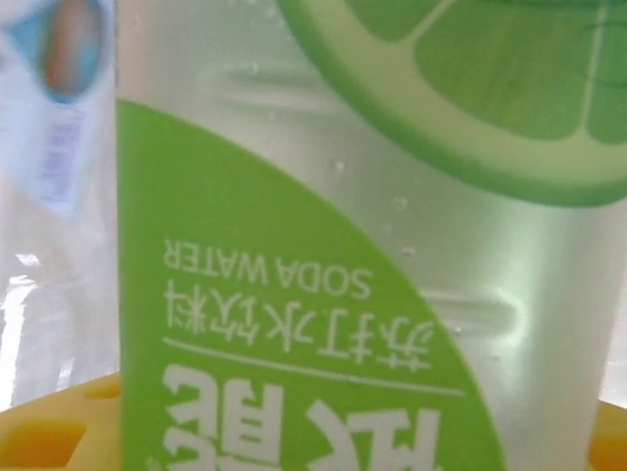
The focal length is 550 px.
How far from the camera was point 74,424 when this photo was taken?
7.2 cm

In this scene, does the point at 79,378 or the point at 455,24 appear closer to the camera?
the point at 455,24

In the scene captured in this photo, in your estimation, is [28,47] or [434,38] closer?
[434,38]

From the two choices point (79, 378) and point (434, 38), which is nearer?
point (434, 38)

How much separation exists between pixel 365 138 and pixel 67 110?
0.383 feet

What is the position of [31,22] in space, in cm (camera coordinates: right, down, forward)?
(-7.5, -5.6, 14.1)

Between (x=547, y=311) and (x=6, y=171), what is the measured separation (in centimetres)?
14.4

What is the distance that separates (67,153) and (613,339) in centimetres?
14.5

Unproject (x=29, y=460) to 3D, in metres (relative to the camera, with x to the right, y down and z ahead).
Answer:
(-0.033, 0.026, 0.066)

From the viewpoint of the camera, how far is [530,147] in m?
0.052

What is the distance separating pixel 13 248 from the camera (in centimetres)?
15.0

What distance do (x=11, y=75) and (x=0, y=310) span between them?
0.064m

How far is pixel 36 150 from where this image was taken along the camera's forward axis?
0.145 m

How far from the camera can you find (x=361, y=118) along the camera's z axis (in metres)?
0.052

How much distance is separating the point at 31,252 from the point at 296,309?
0.121 metres

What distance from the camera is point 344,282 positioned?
2.12 inches

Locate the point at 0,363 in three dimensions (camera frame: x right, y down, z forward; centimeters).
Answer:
(-8.7, 3.5, 15.5)

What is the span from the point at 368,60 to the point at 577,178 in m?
0.024

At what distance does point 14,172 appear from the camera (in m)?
0.147

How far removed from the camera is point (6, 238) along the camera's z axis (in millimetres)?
150

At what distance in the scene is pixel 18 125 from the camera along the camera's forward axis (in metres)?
0.145
